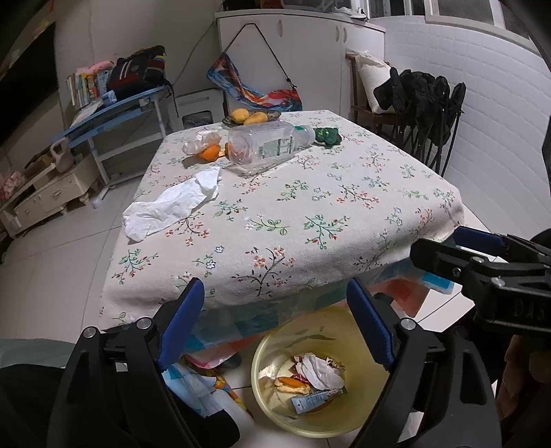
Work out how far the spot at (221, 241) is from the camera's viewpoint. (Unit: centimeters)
About 20.2 cm
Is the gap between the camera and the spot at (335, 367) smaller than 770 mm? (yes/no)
Yes
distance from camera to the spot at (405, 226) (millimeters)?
About 207 mm
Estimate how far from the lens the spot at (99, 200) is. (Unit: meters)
About 1.094 m
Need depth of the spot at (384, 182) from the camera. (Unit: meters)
About 0.267 m
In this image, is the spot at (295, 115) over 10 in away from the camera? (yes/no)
Yes
